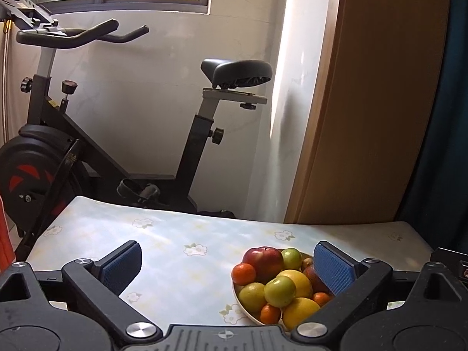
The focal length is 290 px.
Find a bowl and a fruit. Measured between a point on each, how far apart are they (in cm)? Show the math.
Bowl: at (247, 314), depth ≈ 38.7 cm
Fruit: at (263, 263), depth ≈ 45.1 cm
Offset in the image plane ≈ 6.7 cm
Depth offset = 45.1 - 38.7 = 6.4 cm
Distance = √(offset in the image plane² + depth offset²) = √(6.7² + 6.4²) = 9.3 cm
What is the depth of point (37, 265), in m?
0.421
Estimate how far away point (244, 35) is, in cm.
104.4
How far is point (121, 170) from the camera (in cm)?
94.3
